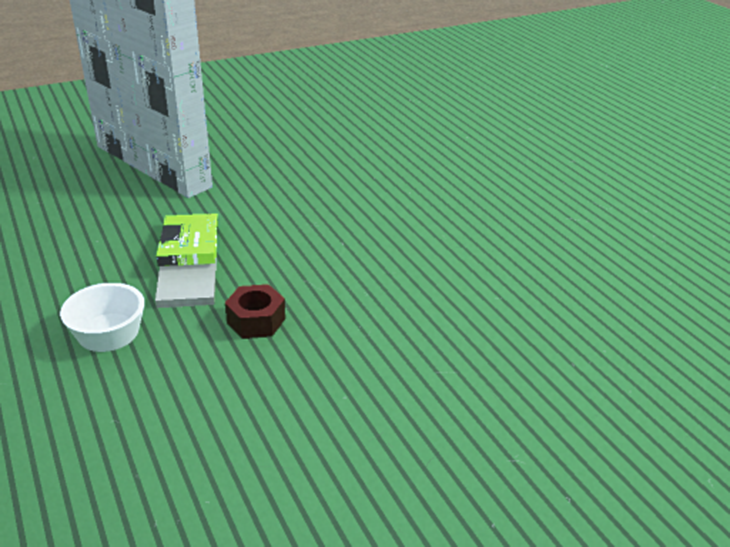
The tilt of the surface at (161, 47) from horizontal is 90 deg.
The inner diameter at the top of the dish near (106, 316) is 5 centimeters.
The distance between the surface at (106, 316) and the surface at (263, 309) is 12 centimeters.
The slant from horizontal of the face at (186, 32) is 90 deg.
